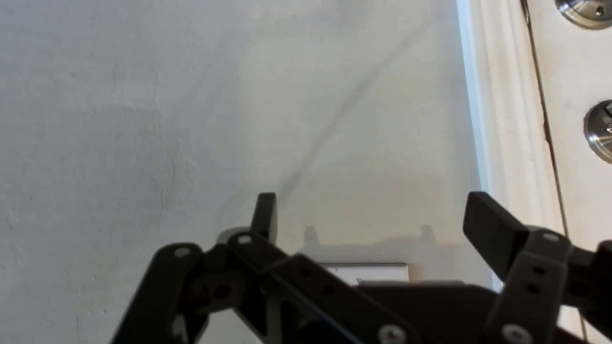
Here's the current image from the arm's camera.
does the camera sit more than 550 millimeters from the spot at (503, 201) No
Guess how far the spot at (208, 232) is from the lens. Maybe 296 millimeters.
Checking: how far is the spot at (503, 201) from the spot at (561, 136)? 92 millimeters
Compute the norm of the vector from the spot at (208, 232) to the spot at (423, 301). I'd say 235 millimeters.
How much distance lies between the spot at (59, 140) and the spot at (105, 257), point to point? My estimate is 115 millimeters.
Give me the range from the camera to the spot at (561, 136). I'd estimate 314 millimeters.
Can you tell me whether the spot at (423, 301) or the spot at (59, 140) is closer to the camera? The spot at (423, 301) is in front.
